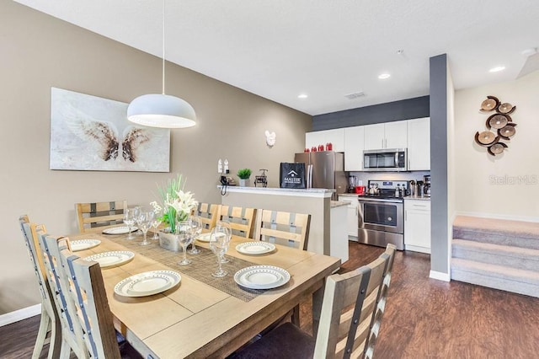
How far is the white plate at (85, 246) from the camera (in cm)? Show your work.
Edges: (70, 246), (101, 242)
Actual span ≈ 21.0 cm
Apparent span = sqrt((101 - 70)^2 + (246 - 242)^2) = 31 px
Focal length ≈ 250 px
Distance from the camera = focal length * actual span / apparent span = 250 * 21.0 / 31 = 169.4 cm
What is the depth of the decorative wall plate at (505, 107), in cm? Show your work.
Edges: (497, 106), (515, 109)
Actual span ≈ 28.8 cm
Apparent span = sqrt((515 - 497)^2 + (109 - 106)^2) = 18 px
Distance from the camera = focal length * actual span / apparent span = 250 * 28.8 / 18 = 400.0 cm
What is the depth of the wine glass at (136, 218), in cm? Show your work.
Edges: (137, 205), (137, 230)
Actual span ≈ 18.5 cm
Apparent span = 230 - 205 = 25 px
Distance from the camera = focal length * actual span / apparent span = 250 * 18.5 / 25 = 185.0 cm
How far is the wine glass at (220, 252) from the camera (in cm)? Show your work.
Edges: (221, 224), (215, 277)
Actual span ≈ 26.5 cm
Apparent span = sqrt((221 - 215)^2 + (277 - 224)^2) = 53 px
Distance from the camera = focal length * actual span / apparent span = 250 * 26.5 / 53 = 125.0 cm
